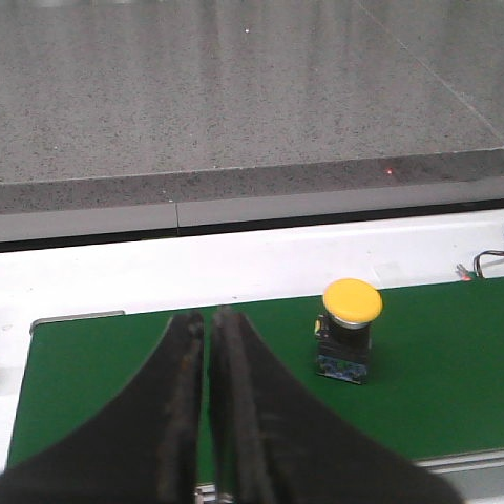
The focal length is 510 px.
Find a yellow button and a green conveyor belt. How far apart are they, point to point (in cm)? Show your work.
Yellow button: at (352, 299), depth ≈ 36.1 cm
Green conveyor belt: at (455, 385), depth ≈ 37.6 cm
Offset in the image plane ≈ 10.1 cm
Depth offset = 37.6 - 36.1 = 1.5 cm
Straight-line distance = √(offset in the image plane² + depth offset²) = √(10.1² + 1.5²) = 10.2 cm
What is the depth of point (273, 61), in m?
0.801
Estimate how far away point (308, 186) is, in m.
0.591
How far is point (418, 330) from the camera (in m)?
0.416
